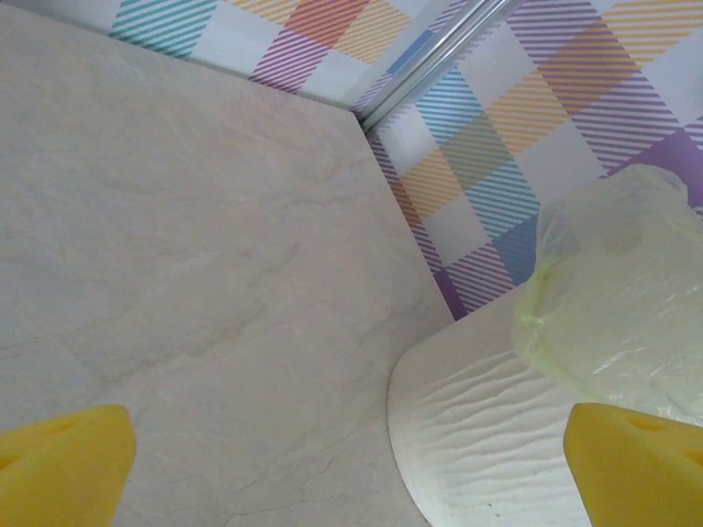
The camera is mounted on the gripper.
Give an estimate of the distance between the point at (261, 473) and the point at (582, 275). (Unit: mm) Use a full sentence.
The vector from the point at (261, 473) to the point at (582, 275) has a length of 276mm.
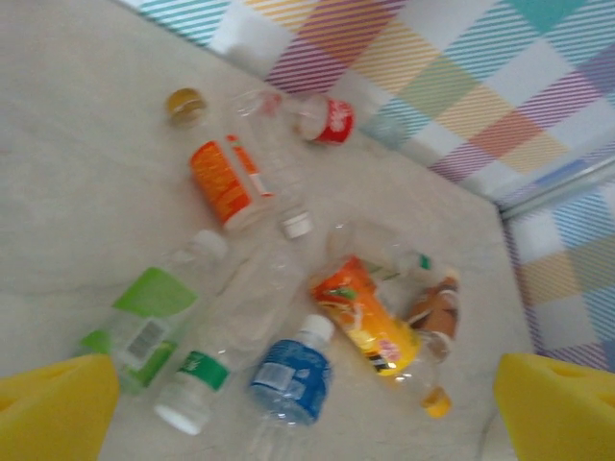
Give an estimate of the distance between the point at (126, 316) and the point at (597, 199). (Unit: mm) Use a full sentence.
The vector from the point at (126, 316) to the point at (597, 199) has a length of 813mm.
